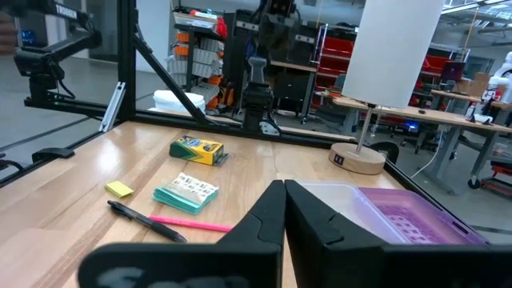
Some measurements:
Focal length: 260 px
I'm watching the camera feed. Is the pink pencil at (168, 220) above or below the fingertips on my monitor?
below

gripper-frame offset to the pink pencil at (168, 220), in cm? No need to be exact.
13 centimeters left, 17 centimeters down, 20 centimeters forward

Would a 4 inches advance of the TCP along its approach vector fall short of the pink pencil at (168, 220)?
yes

